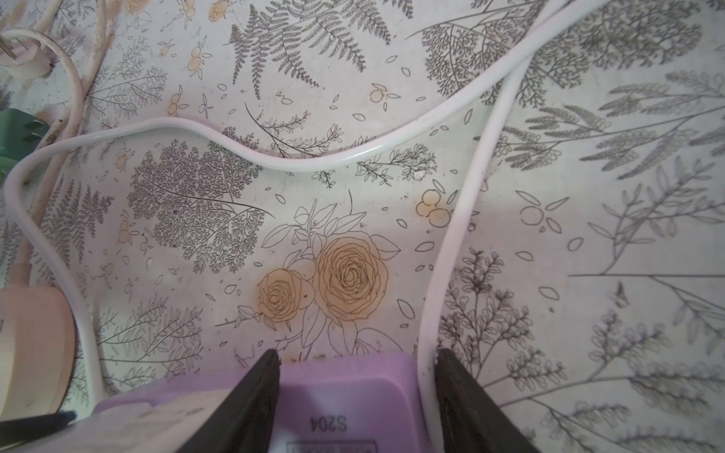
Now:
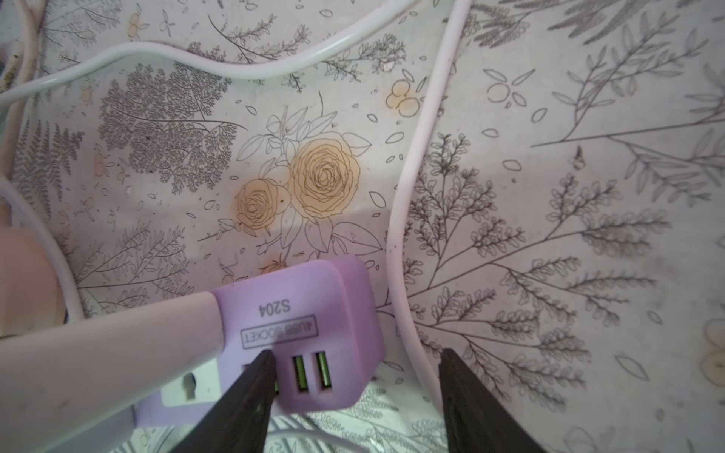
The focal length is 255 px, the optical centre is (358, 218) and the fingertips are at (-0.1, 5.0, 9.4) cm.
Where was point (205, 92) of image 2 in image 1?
[236, 175]
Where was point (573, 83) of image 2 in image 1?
[609, 216]
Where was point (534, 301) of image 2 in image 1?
[580, 450]
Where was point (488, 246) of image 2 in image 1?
[525, 378]
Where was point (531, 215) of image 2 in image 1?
[572, 351]
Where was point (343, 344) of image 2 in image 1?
out of view
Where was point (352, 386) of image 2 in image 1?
out of view
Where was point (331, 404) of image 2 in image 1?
out of view
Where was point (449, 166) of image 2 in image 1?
[481, 284]
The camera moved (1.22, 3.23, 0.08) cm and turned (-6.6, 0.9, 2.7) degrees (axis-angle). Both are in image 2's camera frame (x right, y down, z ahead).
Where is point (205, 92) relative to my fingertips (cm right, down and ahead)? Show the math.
In image 1: (236, 175)
Lens distortion: small, but non-square pixels can throw off triangulation
Estimated depth ≈ 15.7 cm
Right of the camera ≈ -9.5 cm
Down from the camera ≈ -7.3 cm
Offset = (right, down, depth) − fingertips = (-9.5, -7.3, 15.7) − (-0.1, 5.0, 9.4) = (-9.4, -12.3, 6.3) cm
Between the fingers? no
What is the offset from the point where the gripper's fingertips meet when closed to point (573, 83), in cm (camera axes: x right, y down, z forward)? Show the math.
In image 1: (609, 216)
Lens distortion: small, but non-square pixels can throw off triangulation
Estimated depth ≈ 9.8 cm
Right of the camera ≈ 8.3 cm
Down from the camera ≈ -4.9 cm
Offset = (right, down, depth) − fingertips = (8.3, -4.9, 9.8) − (-0.1, 5.0, 9.4) = (8.4, -9.9, 0.4) cm
Between the fingers? no
